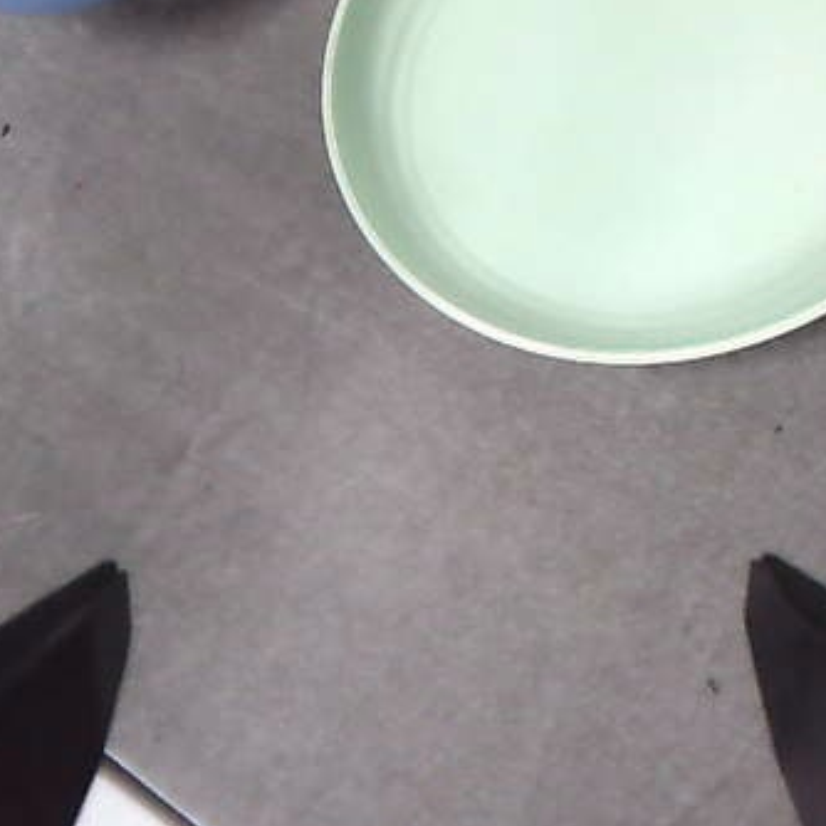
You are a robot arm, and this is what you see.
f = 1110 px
required lateral move for the green plate at (668,60) ... right
gripper line to the green plate at (668,60), vertical (wrist cam) (centimeters) ... up 2.3
gripper advance needed to reach the green plate at (668,60) (centimeters) ... 26.0
